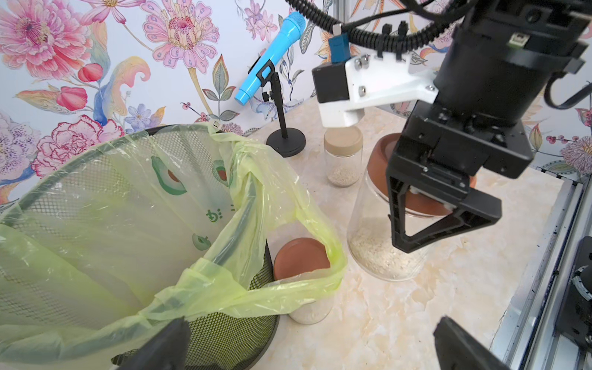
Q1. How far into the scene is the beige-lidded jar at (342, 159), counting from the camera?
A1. about 51.6 cm

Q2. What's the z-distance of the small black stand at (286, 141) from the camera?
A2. about 70.4 cm

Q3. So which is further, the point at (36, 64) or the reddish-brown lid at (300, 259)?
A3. the point at (36, 64)

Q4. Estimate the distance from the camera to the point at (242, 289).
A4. about 20.9 cm

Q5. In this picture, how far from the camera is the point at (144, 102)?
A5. about 55.7 cm

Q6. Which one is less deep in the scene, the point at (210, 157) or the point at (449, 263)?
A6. the point at (210, 157)

